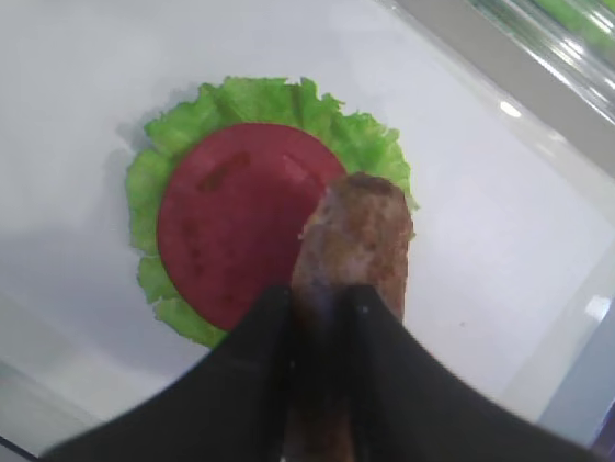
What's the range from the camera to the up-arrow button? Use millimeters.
Up-arrow button not visible.
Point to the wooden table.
No wooden table in view.
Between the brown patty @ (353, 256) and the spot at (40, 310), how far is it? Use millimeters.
163 millimeters.
